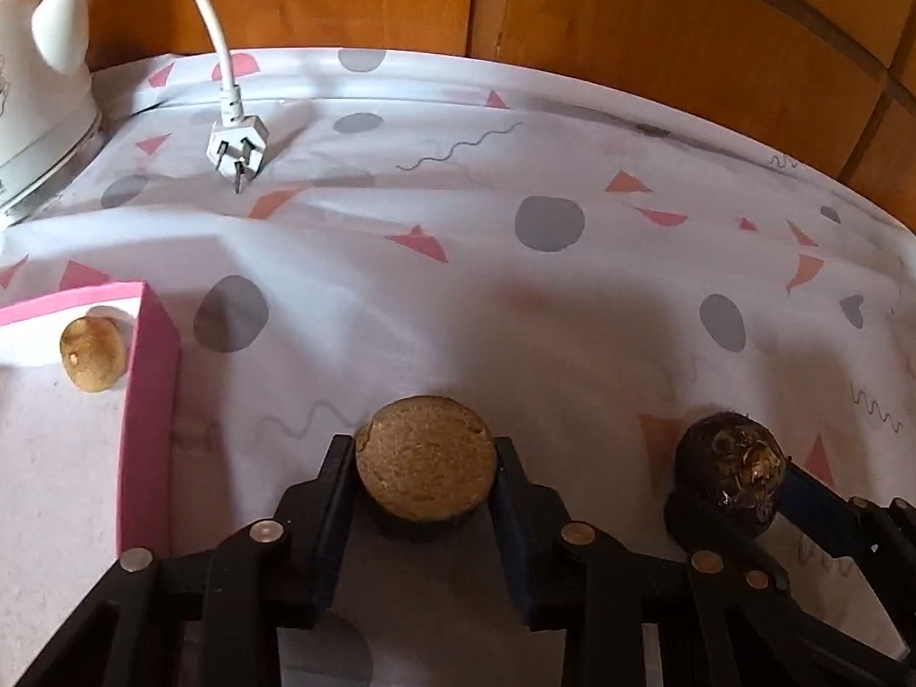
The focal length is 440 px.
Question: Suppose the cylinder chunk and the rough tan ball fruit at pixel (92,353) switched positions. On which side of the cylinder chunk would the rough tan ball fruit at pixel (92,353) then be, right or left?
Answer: right

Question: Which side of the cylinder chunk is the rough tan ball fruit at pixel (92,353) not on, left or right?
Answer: right

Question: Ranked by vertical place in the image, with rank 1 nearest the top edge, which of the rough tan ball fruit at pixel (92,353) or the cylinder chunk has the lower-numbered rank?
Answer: the rough tan ball fruit

